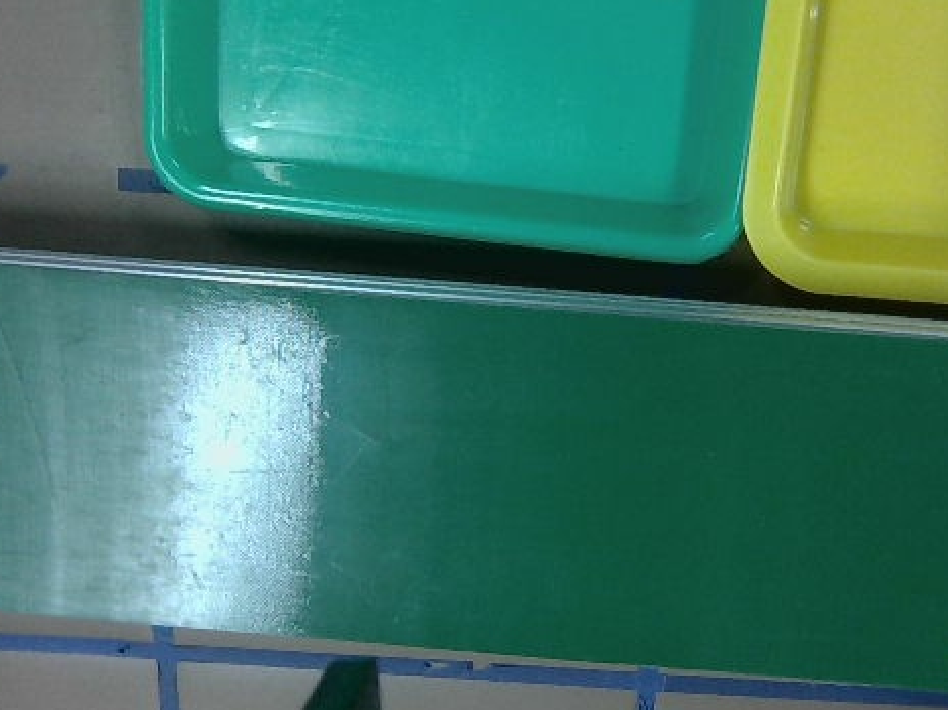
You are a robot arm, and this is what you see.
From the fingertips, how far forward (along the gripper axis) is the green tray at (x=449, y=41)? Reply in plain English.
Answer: The approach-axis offset between the TCP and the green tray at (x=449, y=41) is 9.9 in.
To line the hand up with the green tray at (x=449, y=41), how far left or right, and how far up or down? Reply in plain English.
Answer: The end effector points straight at the green tray at (x=449, y=41) after shifting 2.8 in left and 6.0 in up.
